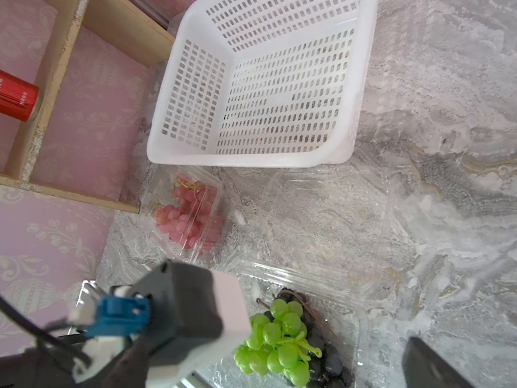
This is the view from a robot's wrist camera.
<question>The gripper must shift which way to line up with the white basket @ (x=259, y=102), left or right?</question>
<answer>Left.</answer>
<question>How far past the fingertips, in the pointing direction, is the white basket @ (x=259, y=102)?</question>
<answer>413 mm.</answer>
